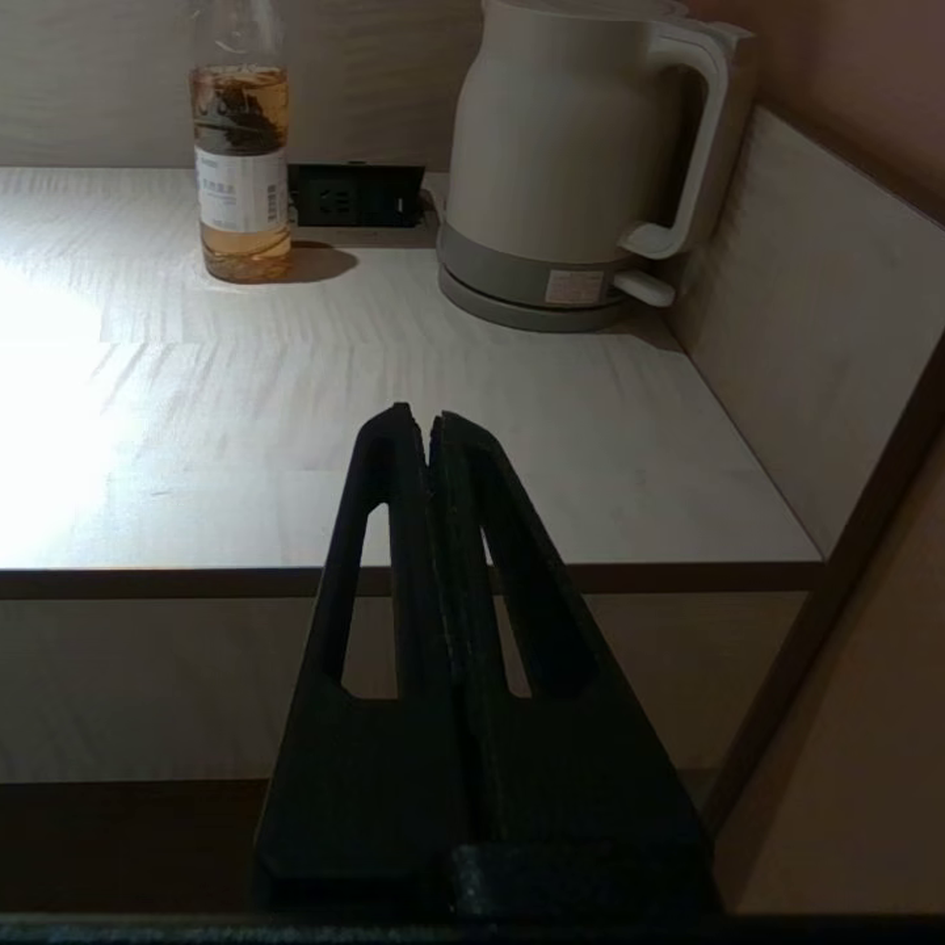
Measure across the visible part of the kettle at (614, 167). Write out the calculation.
Physical span ≈ 16.6 cm
Edge pixels: (455, 143), (726, 184)
Span in pixels = √((726 − 455)² + (184 − 143)²) = 274 px
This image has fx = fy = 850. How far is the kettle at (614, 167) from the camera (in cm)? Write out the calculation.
Distance from the camera = focal length × physical span / span in pixels = 850 × 16.6 / 274 = 51.5 cm
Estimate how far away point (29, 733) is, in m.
0.438
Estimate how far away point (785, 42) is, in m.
0.455
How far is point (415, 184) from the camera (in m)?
0.696
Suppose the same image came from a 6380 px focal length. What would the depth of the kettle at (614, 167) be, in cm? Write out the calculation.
Distance from the camera = focal length × physical span / span in pixels = 6380 × 16.6 / 274 = 386.5 cm
